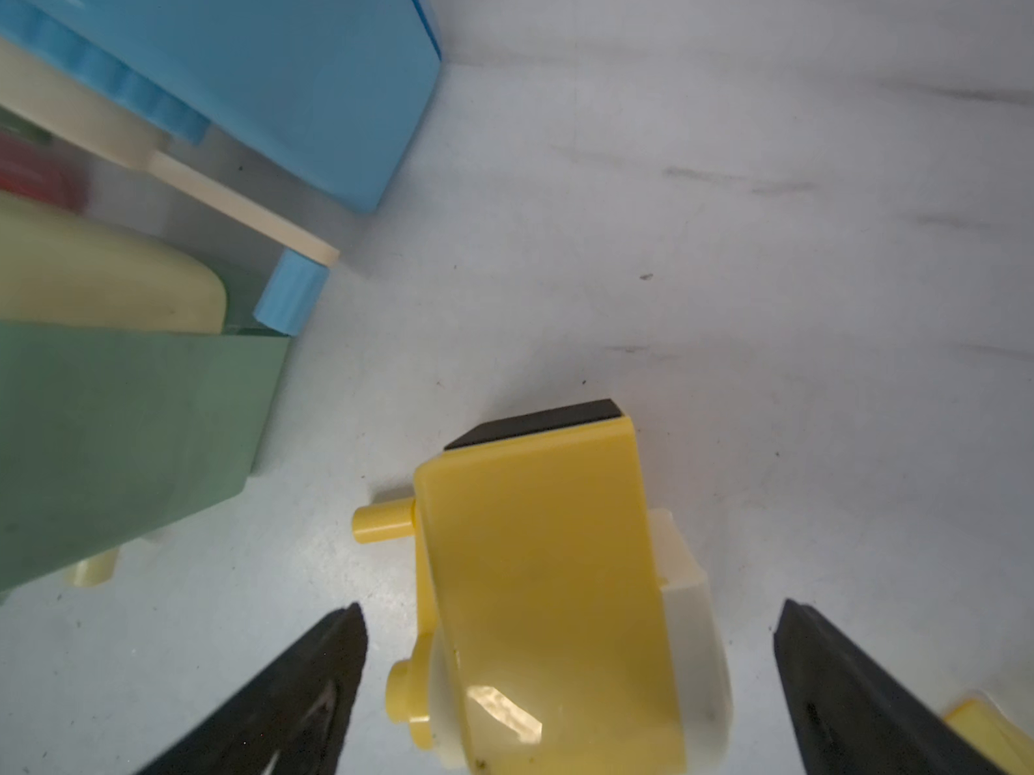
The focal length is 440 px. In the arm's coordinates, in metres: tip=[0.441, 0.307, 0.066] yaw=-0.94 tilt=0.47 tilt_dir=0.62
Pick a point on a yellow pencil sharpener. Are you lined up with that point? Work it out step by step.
Yellow pencil sharpener: at (564, 670)
Spot straight below the gripper: (568, 634)
Error right in the picture: about -0.002 m
Error up in the picture: about -0.007 m
Picture right, in the arm's axes = (cos(yaw), sin(yaw)) = (cos(-0.94), sin(-0.94)) = (0.590, -0.808)
Picture up, in the arm's axes = (-sin(yaw), cos(yaw)) = (0.808, 0.590)
Move = error right * picture right + error up * picture up = -0.002 * (0.590, -0.808) + (-0.007) * (0.808, 0.590) = (-0.007, -0.003) m
Target = tip + move = (0.441, 0.307) + (-0.007, -0.003) = (0.434, 0.304) m
Length of the move = sqrt((-0.007)^2 + (-0.003)^2) = 0.008 m
Lined up (within 0.02 m)? 0.008 < 0.02, so yes
